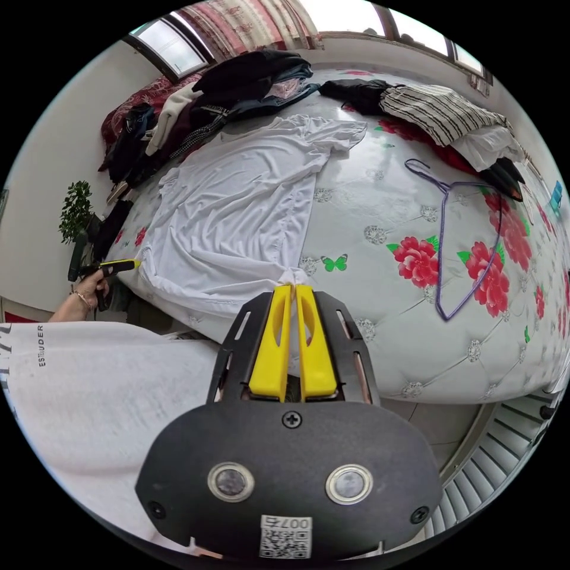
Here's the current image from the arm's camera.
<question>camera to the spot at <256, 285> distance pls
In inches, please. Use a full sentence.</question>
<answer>From the viewpoint of this photo, the spot at <256, 285> is 9.1 inches away.</answer>
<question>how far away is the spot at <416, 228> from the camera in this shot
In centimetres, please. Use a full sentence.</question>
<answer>From where the picture was taken, the spot at <416, 228> is about 19.0 centimetres away.</answer>
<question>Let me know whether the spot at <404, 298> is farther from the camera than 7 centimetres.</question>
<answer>yep</answer>
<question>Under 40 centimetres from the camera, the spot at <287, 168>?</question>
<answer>yep</answer>
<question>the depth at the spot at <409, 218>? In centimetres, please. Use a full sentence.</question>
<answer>Relative to the camera, the spot at <409, 218> sits at a depth of 19.5 centimetres.</answer>
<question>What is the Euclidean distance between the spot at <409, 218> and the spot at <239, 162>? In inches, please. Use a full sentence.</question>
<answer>The spot at <409, 218> and the spot at <239, 162> sit about 15.0 inches from each other.</answer>
